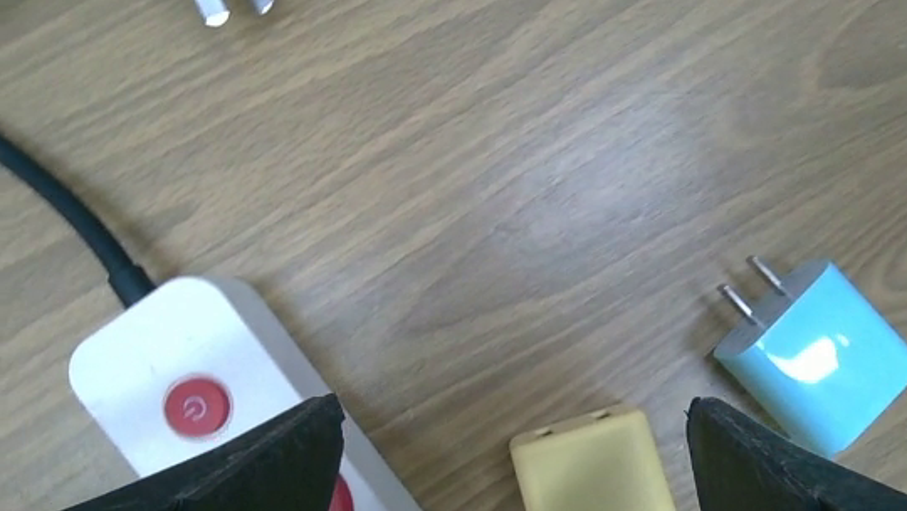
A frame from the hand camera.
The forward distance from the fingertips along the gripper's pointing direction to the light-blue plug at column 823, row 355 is 3 cm.
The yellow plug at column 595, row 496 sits 5 cm from the gripper's fingertips.
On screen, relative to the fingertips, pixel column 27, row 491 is lower.
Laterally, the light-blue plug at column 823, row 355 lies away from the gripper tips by 9 cm right.
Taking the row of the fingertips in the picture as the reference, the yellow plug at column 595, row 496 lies below it.
